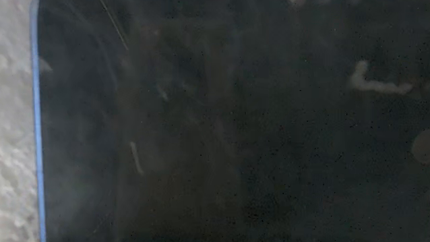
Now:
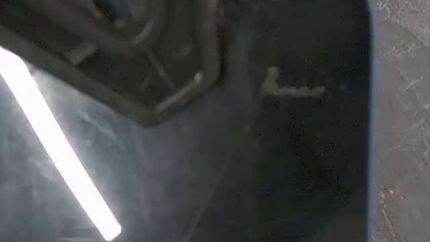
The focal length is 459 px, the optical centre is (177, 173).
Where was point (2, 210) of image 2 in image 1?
moved
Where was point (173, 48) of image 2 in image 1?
moved
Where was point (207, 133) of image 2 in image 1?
moved
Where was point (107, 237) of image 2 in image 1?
moved
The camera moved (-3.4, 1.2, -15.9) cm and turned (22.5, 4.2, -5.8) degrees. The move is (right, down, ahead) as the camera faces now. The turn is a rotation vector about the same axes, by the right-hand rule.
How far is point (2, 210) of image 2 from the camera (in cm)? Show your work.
In image 1: it moved, so can't triangulate
Estimated depth ≈ 8.4 cm
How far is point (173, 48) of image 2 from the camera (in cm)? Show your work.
In image 1: it moved, so can't triangulate
Estimated depth ≈ 7.4 cm
